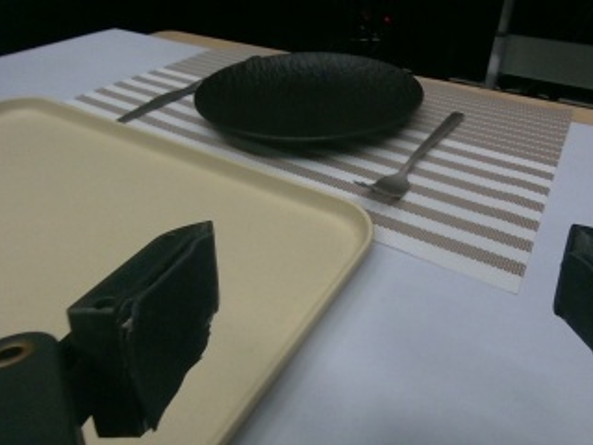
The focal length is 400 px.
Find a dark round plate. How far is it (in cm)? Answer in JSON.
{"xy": [308, 95], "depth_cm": 39.5}
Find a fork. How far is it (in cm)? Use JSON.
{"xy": [416, 156], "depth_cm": 31.7}
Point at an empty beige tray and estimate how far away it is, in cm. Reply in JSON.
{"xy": [67, 212], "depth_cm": 25.7}
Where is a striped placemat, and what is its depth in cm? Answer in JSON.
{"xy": [499, 177], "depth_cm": 30.1}
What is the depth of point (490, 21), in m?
1.544
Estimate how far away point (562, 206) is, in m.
0.273
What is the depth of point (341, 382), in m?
0.173
